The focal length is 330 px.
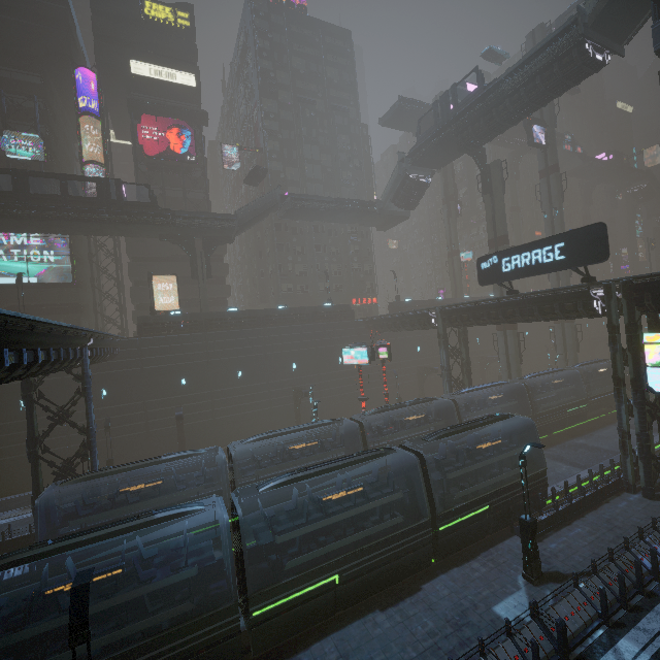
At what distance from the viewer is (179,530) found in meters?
16.2

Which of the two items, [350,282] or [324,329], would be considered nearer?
[324,329]

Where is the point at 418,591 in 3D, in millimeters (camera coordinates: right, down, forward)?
(3559, 10552, 13320)

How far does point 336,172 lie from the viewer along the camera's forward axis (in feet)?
176

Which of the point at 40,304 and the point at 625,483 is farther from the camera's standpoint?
the point at 40,304

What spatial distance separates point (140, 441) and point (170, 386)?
5.63 m

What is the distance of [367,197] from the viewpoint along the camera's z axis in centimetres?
5681

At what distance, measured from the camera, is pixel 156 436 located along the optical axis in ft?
103

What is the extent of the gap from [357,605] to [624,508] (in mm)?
14904

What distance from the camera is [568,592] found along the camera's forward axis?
1171 cm

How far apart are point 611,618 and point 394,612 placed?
24.1 feet

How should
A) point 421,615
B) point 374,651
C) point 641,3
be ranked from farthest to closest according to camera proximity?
1. point 641,3
2. point 421,615
3. point 374,651

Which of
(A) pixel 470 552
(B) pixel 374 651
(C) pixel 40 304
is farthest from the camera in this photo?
(C) pixel 40 304

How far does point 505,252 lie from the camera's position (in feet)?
69.9

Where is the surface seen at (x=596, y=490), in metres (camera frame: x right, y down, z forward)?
(14.59, 8.78, 18.06)

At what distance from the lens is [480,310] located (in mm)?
26484

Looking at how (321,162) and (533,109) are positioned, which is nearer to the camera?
(533,109)

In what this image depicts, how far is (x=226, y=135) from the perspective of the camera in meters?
71.1

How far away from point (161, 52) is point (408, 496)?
2341 inches

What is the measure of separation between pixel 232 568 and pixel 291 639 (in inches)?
187

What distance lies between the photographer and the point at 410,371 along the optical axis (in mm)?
44844

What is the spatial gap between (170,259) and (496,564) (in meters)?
45.3

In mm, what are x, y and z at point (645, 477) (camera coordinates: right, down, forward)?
(17244, 8100, 18062)
